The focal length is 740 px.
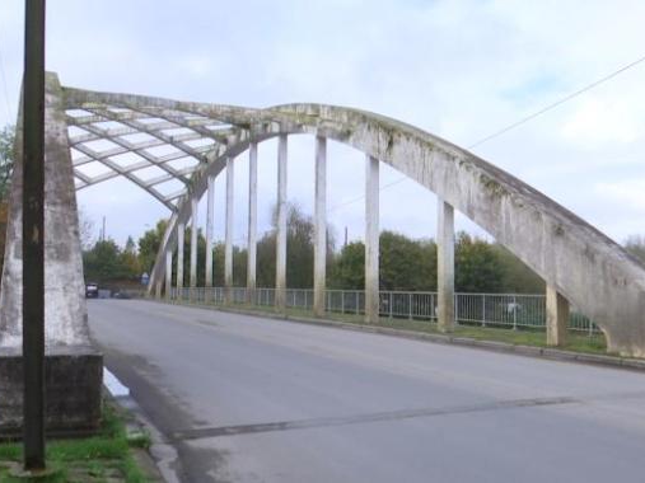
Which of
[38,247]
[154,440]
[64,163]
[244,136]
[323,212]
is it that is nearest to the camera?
[38,247]

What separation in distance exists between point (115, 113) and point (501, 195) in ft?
82.9

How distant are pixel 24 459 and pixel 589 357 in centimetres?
1238

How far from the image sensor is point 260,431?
7.53 metres

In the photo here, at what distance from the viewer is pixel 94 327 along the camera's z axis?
2242 cm

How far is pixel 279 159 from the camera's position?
1487 inches

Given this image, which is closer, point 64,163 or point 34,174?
point 34,174

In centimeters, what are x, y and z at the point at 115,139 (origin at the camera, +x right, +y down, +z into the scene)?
(-1258, -621, 4467)

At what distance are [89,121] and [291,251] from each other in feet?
77.9

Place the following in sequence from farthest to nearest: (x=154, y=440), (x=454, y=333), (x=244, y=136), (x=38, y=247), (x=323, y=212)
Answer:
1. (x=244, y=136)
2. (x=323, y=212)
3. (x=454, y=333)
4. (x=154, y=440)
5. (x=38, y=247)

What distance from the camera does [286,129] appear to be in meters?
35.8

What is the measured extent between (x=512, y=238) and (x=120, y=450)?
14.7 m

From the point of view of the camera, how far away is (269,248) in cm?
6363

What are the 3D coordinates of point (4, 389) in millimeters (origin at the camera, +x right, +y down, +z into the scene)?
(-2918, 1360, 6722)

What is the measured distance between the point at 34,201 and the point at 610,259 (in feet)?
43.4

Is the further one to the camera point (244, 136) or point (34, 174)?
point (244, 136)

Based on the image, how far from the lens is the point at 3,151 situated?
66.2 meters

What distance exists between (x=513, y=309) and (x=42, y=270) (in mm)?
19021

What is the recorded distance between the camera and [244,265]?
67.7 metres

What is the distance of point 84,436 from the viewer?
6.77 metres

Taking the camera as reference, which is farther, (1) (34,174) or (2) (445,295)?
(2) (445,295)

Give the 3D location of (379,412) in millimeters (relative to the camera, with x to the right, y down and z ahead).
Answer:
(649, 1942, 8456)

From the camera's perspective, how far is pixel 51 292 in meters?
8.22
